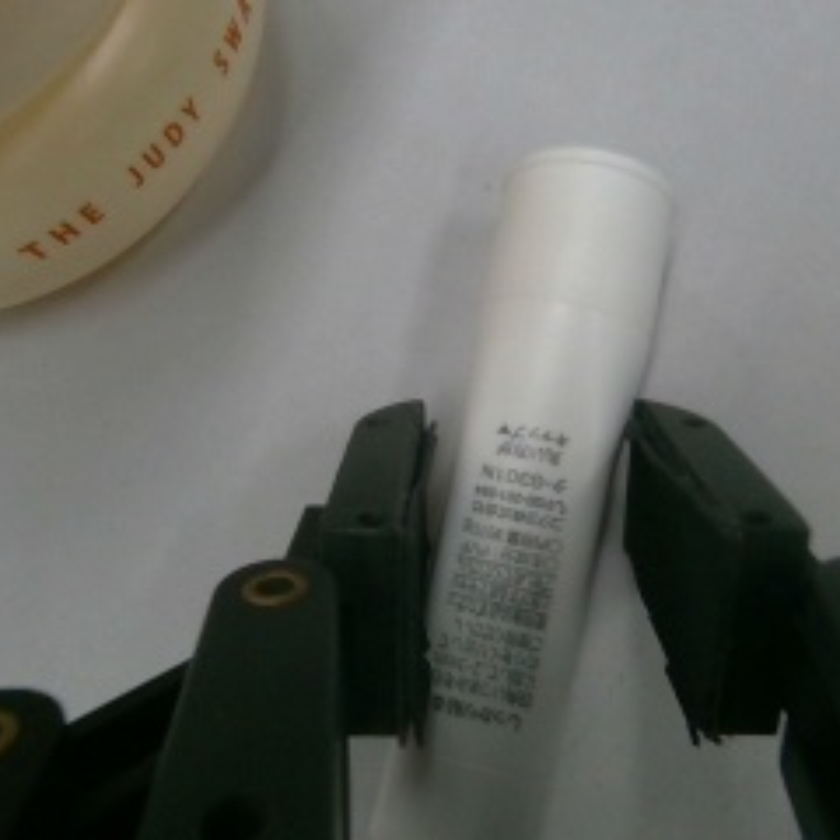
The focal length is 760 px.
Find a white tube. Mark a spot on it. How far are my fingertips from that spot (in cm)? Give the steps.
Where the fingertips would meet: at (513, 470), depth ≈ 11.4 cm
White tube: at (544, 509), depth ≈ 8.1 cm
Ahead = object depth - fingertip depth = 8.1 - 11.4 = -3.3 cm
Right of the fingertips ≈ 0.1 cm
Down from the fingertips ≈ 0.2 cm
Straight-line distance = sqrt(ahead^2 + right^2 + down^2) = sqrt((-3.3)^2 + 0.1^2 + 0.2^2) = 3.3 cm
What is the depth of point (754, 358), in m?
0.115
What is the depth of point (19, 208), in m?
0.096
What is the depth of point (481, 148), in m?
0.125
